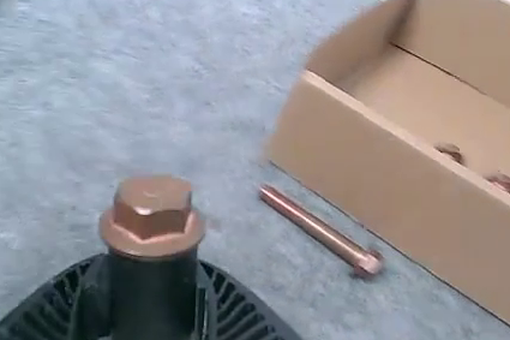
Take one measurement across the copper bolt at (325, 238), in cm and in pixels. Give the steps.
Actual size ~ 7.3 cm
Opposite edges: (260, 198), (378, 271)
Size in the image = sqrt((378 - 260)**2 + (271 - 198)**2) = 139 px
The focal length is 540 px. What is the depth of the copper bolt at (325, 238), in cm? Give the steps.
Depth = focal length * actual size / size in the image = 540 * 7.3 / 139 = 28.4 cm
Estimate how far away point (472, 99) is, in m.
0.404
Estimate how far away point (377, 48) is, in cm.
40.5
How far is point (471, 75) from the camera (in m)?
0.408
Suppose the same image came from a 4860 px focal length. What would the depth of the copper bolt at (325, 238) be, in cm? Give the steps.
Depth = focal length * actual size / size in the image = 4860 * 7.3 / 139 = 255.2 cm
